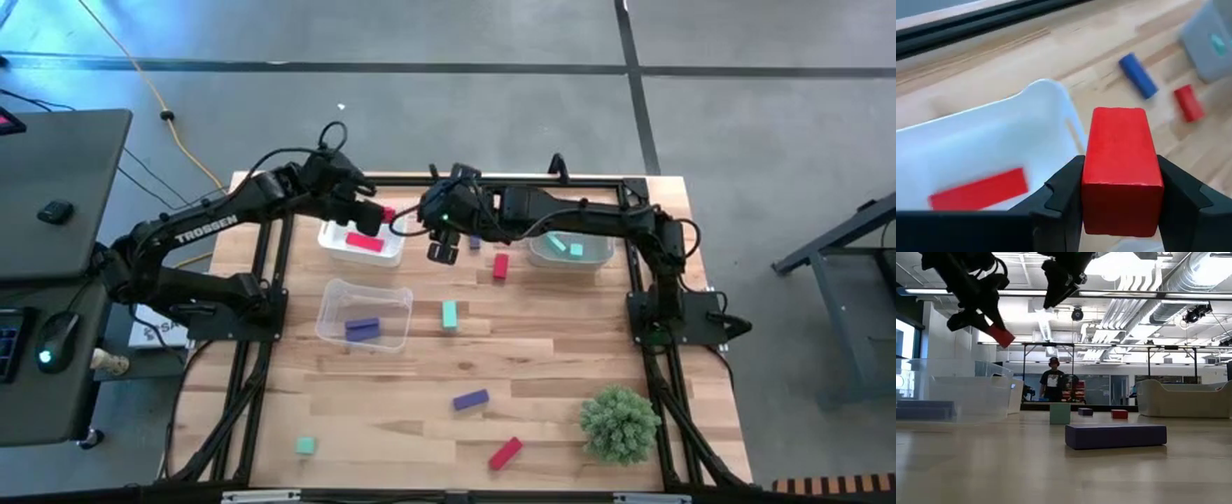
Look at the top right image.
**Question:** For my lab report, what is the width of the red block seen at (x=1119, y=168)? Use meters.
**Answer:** 0.029 meters.

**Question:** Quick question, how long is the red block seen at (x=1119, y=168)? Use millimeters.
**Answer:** 61 millimeters.

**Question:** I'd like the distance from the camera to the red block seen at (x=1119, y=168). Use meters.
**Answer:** 0.083 meters.

